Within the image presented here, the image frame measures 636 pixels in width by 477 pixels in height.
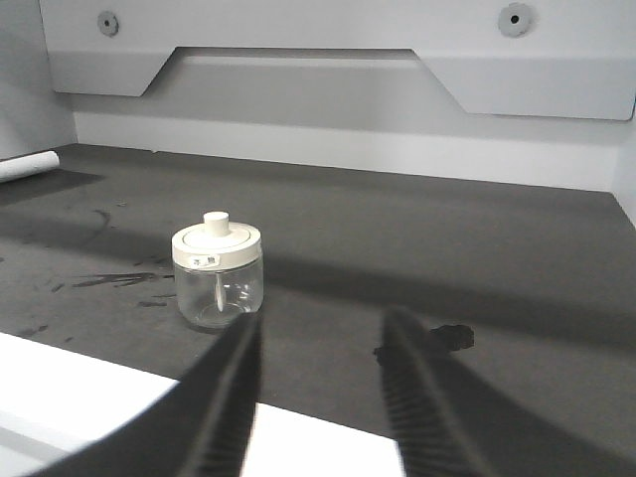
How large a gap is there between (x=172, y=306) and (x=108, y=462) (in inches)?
17.83

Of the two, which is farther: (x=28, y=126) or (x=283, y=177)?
(x=28, y=126)

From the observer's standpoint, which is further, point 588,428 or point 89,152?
point 89,152

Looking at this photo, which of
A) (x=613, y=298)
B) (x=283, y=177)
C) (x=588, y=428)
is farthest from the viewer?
(x=283, y=177)

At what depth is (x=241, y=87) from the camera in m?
1.077

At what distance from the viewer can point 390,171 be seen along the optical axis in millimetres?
1022

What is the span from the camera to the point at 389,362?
0.107m

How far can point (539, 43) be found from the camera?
2.734 feet

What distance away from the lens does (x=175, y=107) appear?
1.155 metres

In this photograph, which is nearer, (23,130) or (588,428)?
(588,428)

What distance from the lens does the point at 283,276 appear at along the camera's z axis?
0.562m

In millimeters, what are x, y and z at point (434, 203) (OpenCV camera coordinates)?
(195, -30, 822)

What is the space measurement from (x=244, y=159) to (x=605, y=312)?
809mm

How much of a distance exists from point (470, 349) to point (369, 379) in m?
0.104

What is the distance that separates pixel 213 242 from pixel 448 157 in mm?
660

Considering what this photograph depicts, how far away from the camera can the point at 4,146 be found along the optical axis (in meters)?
1.131

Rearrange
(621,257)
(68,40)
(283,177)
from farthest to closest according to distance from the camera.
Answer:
(68,40)
(283,177)
(621,257)

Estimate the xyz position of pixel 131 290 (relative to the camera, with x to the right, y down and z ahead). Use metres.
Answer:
(-0.199, 0.075, 0.528)

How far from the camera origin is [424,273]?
1.886 feet

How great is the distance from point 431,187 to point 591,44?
34.2 cm

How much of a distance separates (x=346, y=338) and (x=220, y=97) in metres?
0.799

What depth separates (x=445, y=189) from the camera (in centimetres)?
90.5

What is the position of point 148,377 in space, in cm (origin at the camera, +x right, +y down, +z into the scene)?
(-12.3, 11.4, 36.0)
